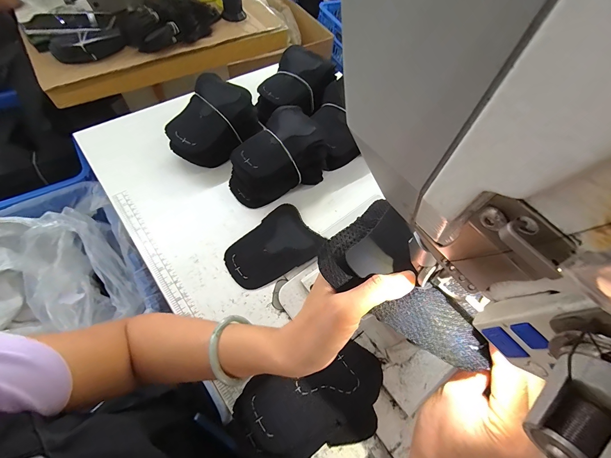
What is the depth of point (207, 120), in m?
0.45
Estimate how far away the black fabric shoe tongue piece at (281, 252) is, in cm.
42.4
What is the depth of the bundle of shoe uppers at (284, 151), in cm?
46.2
